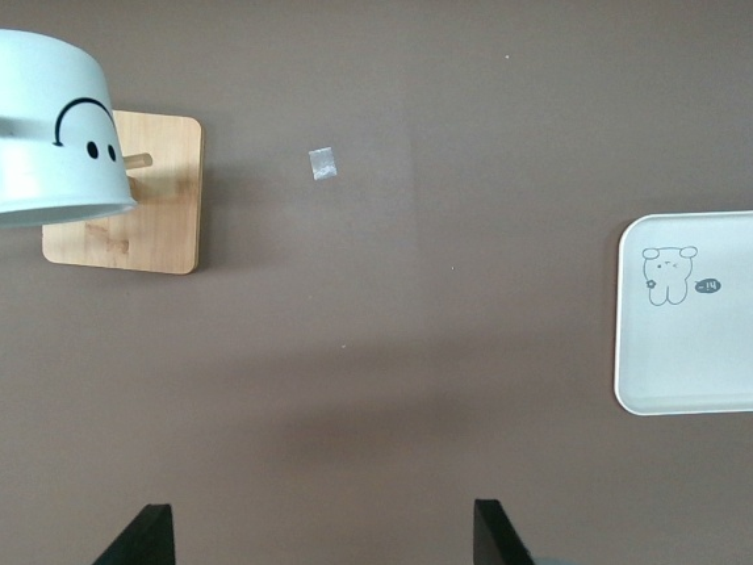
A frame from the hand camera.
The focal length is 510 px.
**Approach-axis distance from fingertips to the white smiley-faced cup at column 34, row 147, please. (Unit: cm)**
10.3

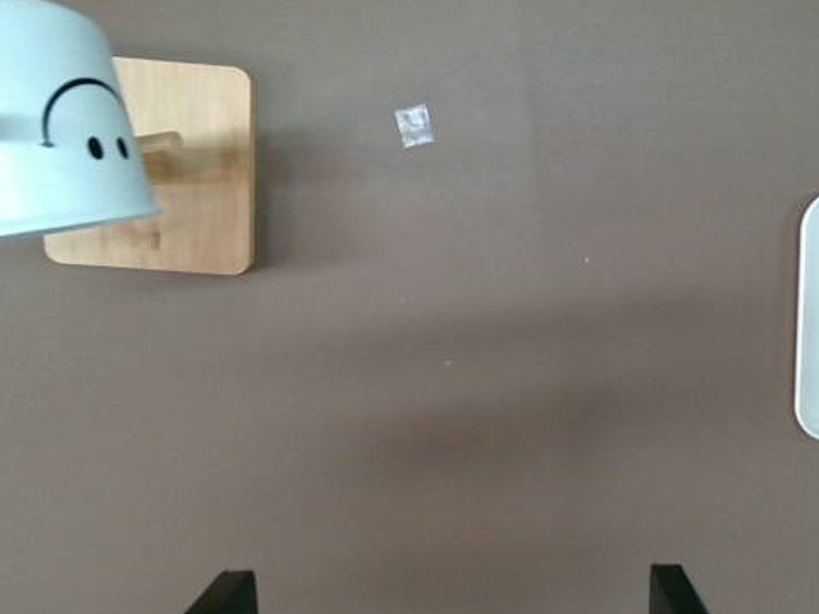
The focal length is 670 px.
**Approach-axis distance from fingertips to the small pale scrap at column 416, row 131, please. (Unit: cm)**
38.1

